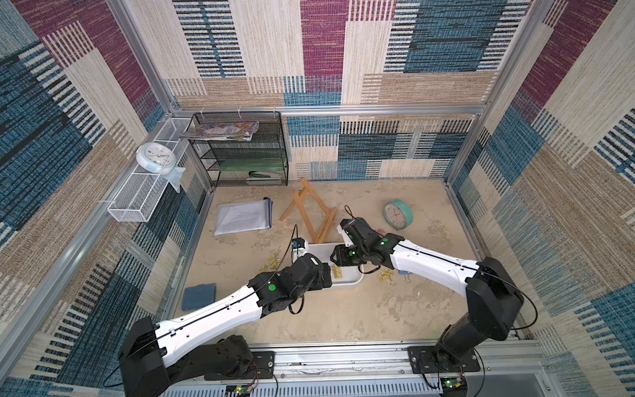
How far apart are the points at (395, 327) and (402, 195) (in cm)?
59.8
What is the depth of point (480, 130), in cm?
101.5
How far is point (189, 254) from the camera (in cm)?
104.0
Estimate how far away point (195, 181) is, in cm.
114.8
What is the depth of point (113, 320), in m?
0.69
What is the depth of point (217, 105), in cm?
94.2
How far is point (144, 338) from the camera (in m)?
0.44
